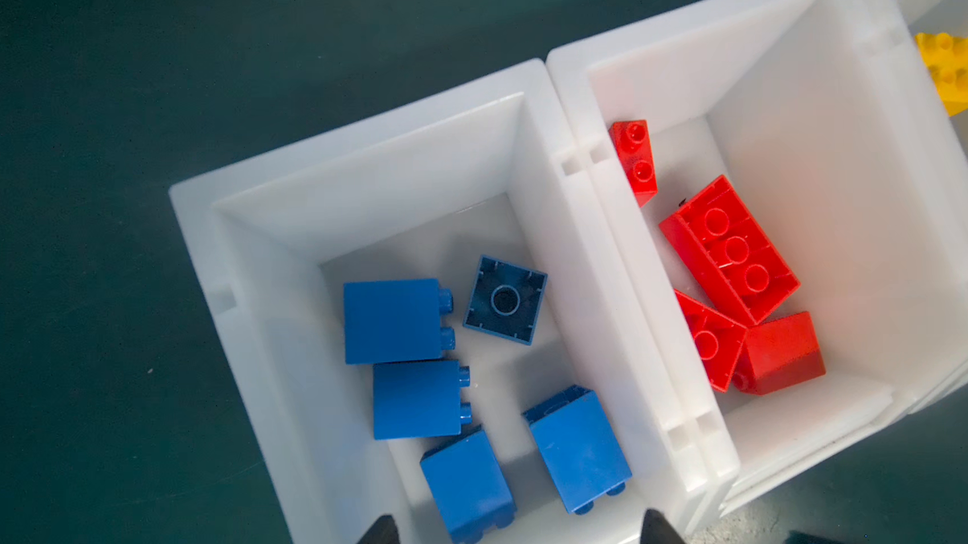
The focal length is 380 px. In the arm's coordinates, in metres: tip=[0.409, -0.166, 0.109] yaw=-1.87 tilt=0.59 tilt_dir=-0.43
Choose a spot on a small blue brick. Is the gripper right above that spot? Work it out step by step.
Small blue brick: at (393, 311)
Where the gripper would land: (497, 427)
Offset right in the image ≈ -0.046 m
Offset up in the image ≈ 0.052 m
Image right, in the arm's axes = (cos(yaw), sin(yaw)) = (cos(-1.87), sin(-1.87)) = (-0.295, -0.956)
Image up, in the arm's axes = (-sin(yaw), cos(yaw)) = (0.956, -0.295)
Move = offset right × image right + offset up × image up = -0.046 × (-0.295, -0.956) + 0.052 × (0.956, -0.295) = (0.063, 0.029) m
Target = tip + move = (0.409, -0.166) + (0.063, 0.029) = (0.472, -0.137) m
Distance to move = √(0.063² + 0.029²) = 0.069 m
Lined up (within 0.02 m)? 0.069 ≥ 0.02, so no
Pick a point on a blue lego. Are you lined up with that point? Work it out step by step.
Blue lego: at (507, 292)
Where the gripper would land: (497, 427)
Offset right in the image ≈ 0.004 m
Offset up in the image ≈ 0.062 m
Image right, in the arm's axes = (cos(yaw), sin(yaw)) = (cos(-1.87), sin(-1.87)) = (-0.295, -0.956)
Image up, in the arm's axes = (-sin(yaw), cos(yaw)) = (0.956, -0.295)
Move = offset right × image right + offset up × image up = 0.004 × (-0.295, -0.956) + 0.062 × (0.956, -0.295) = (0.058, -0.022) m
Target = tip + move = (0.409, -0.166) + (0.058, -0.022) = (0.467, -0.188) m
Distance to move = √(0.058² + (-0.022)²) = 0.062 m
Lined up (within 0.02 m)? 0.062 ≥ 0.02, so no
